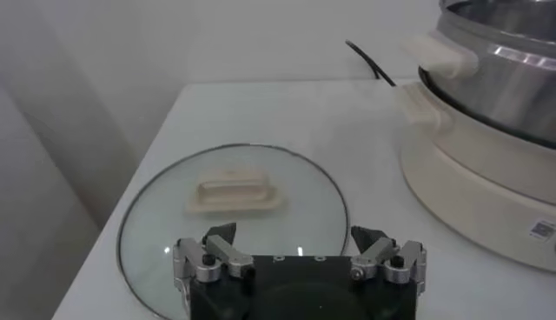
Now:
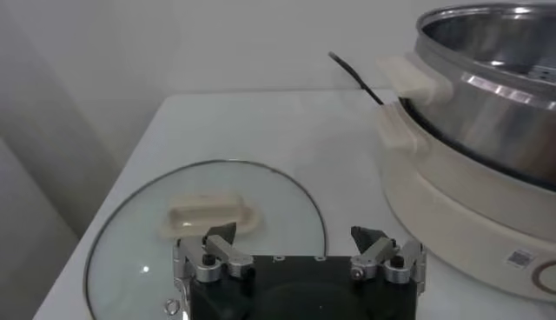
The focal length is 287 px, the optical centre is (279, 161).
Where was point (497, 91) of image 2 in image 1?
[525, 60]
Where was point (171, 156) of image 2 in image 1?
[193, 140]
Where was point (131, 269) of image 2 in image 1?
[161, 241]
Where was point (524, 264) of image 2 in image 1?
[547, 235]
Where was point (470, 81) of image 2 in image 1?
[497, 52]
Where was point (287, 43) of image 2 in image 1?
[303, 32]
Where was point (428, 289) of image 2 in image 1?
[450, 262]
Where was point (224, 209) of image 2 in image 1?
[250, 185]
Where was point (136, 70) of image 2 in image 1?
[156, 60]
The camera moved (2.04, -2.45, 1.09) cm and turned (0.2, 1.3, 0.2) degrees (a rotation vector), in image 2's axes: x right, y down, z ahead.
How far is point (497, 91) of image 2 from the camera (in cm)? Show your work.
Same point in image 1: (525, 60)
Lens distortion: small
With the camera's turn undone = (525, 60) rotated by (-0.2, -1.3, -0.2) degrees = (513, 62)
Disparity in y = 62 - 91 = -29 px
Pixels from centre = 62 - 161 = -99 px
Depth = (focal length * move down - pixels from centre * move ahead) / disparity = (287 * (-2.45) - (-99) * 1.09) / (-29) = (-703.15 - (-107.91)) / (-29) = -595.24 / (-29) = 20.5 cm
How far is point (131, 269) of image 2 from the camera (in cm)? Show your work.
Same point in image 1: (161, 241)
Lens distortion: small
With the camera's turn undone = (161, 241) rotated by (-0.2, -1.3, -0.2) degrees = (153, 243)
Disparity in y = 243 - 269 = -26 px
Pixels from centre = 243 - 161 = 82 px
Depth = (focal length * move down - pixels from centre * move ahead) / disparity = (287 * (-2.45) - 82 * 1.09) / (-26) = (-703.15 - 89.38) / (-26) = -792.53 / (-26) = 30.5 cm
